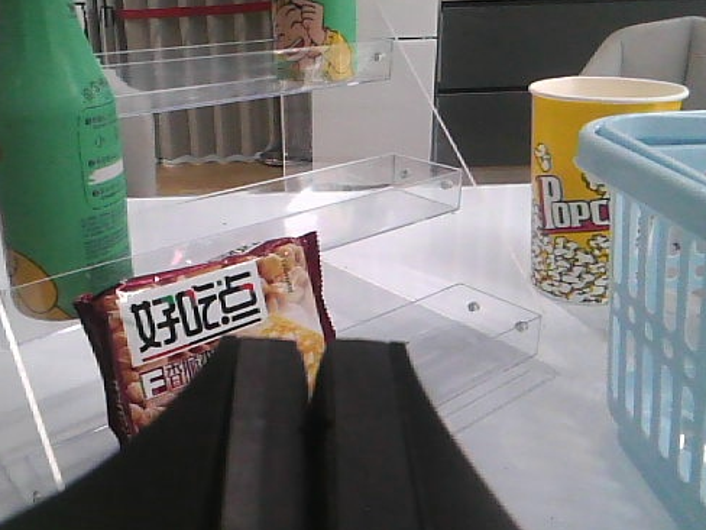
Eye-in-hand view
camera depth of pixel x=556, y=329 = 58.2cm.
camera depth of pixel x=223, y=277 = 37.5cm.
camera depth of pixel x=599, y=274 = 60.7cm.
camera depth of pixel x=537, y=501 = 39.8cm.
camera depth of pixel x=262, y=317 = 38.9cm.
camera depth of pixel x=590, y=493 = 40.6cm.
